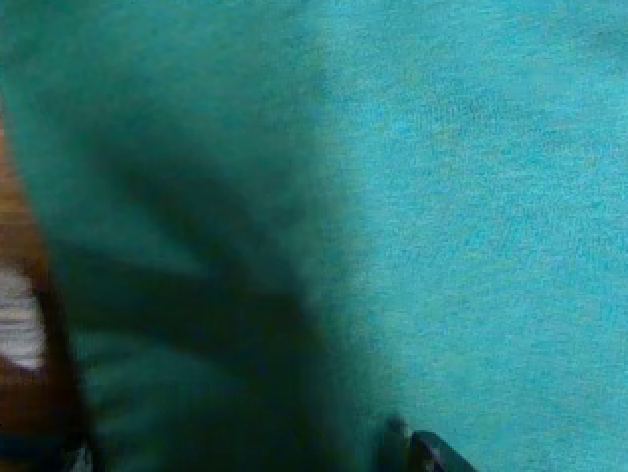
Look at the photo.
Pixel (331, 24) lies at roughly 3.7 in from the camera.
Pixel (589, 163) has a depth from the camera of 5.0 in.
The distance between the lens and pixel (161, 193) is 3.5 in.
